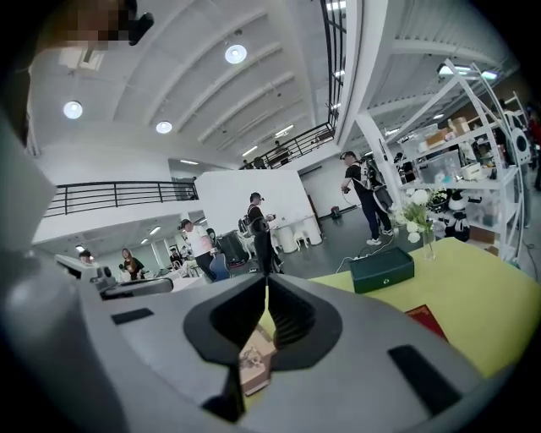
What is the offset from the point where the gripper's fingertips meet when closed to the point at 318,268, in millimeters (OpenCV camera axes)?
(850, 914, 1878)

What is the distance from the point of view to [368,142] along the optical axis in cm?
202.9

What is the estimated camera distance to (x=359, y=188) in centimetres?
178.9

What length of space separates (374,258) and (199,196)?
18.459ft

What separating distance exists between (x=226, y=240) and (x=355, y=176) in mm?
3619

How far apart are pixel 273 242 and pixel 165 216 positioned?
12.176 feet

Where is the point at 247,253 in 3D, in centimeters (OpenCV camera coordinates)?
(-69.7, 134.3, 397.8)

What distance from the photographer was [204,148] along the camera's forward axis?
6.134 m

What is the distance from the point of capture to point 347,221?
3.741 metres

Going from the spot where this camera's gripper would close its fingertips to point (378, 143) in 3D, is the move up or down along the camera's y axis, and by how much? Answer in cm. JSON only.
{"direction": "up", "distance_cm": 136.8}

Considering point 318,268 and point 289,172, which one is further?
point 289,172

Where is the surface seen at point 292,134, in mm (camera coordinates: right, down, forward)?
(1528, -5055, 7553)

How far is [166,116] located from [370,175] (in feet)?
22.731

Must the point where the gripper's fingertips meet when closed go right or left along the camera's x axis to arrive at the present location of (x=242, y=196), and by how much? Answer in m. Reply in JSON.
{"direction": "left", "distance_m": 0.869}

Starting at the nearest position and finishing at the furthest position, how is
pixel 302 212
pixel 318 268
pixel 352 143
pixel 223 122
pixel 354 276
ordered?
pixel 354 276, pixel 318 268, pixel 302 212, pixel 352 143, pixel 223 122

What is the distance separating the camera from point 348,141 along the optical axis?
342.1 cm

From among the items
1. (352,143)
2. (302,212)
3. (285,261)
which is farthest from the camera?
(352,143)

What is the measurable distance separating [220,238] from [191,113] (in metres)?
5.227

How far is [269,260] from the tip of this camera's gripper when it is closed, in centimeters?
133.6

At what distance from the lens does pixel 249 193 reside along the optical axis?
4.011 meters

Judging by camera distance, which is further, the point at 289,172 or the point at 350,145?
the point at 350,145

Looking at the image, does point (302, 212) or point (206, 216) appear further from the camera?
point (206, 216)

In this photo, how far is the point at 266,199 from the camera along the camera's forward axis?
382.3 cm

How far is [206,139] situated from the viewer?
6000 millimetres

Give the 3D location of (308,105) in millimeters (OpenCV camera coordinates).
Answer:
(1965, -5215, 5003)

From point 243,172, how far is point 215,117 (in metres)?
3.723

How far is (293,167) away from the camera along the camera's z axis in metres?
4.810
